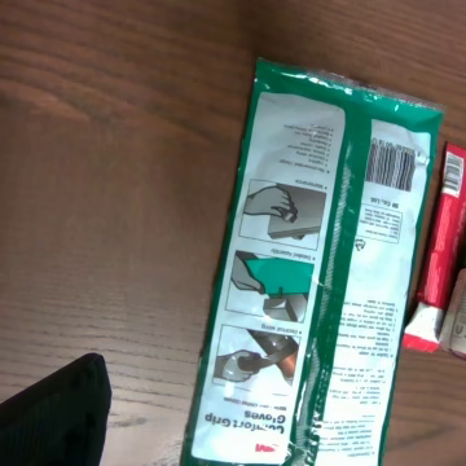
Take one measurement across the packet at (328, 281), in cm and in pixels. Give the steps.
Real size ≈ 13.1 cm
Endpoints: (221, 261), (405, 297)
Size in pixels = sqrt((405 - 221)^2 + (297 - 261)^2) = 187 px
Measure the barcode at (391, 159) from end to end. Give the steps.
Real size ≈ 3.0 cm
Endpoints: (385, 185), (396, 144)
Size in pixels = sqrt((396 - 385)^2 + (185 - 144)^2) = 42 px
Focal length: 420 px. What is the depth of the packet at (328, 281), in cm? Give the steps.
Depth = focal length * real size / size in pixels = 420 * 13.1 / 187 = 29.4 cm
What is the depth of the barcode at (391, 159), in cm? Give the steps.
Depth = focal length * real size / size in pixels = 420 * 3.0 / 42 = 30.0 cm
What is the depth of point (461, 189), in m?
0.312
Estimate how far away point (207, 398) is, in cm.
26.0
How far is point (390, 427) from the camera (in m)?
0.306
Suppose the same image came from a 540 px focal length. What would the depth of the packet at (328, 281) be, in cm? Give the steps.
Depth = focal length * real size / size in pixels = 540 * 13.1 / 187 = 37.8 cm
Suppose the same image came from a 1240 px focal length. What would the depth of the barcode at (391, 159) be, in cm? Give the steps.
Depth = focal length * real size / size in pixels = 1240 * 3.0 / 42 = 88.6 cm
